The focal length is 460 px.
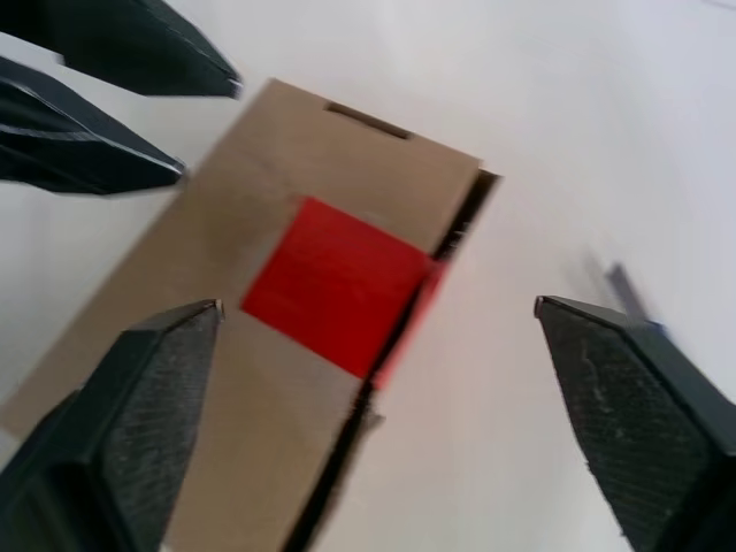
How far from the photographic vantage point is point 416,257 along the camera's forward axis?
0.137 m

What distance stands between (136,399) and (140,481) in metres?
0.012

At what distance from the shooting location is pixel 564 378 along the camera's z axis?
90 millimetres

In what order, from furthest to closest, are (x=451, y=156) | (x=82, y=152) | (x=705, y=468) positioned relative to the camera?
(x=451, y=156), (x=82, y=152), (x=705, y=468)

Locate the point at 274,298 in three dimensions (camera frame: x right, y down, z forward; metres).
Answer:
(-0.025, 0.007, 0.133)

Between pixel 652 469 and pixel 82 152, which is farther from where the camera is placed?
pixel 82 152

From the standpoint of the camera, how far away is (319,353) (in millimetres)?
125

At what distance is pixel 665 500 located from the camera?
62 millimetres

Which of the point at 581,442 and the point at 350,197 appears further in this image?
the point at 350,197

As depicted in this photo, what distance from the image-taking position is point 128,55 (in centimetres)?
11.3

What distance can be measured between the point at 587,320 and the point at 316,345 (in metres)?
0.071

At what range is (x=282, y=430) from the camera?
0.379 ft

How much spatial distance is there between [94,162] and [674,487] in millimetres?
134

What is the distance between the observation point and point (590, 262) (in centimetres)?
19.8

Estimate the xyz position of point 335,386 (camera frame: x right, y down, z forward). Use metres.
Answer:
(-0.007, 0.030, 0.121)

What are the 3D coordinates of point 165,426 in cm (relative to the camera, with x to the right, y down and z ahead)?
(-3.1, 2.4, 7.1)

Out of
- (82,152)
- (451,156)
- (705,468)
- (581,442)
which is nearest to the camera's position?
(705,468)

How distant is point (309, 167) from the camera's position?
0.502 ft

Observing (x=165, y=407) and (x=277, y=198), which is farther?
(x=277, y=198)

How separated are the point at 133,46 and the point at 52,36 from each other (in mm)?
18

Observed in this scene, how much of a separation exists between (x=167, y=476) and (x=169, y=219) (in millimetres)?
91

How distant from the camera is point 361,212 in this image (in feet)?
0.476
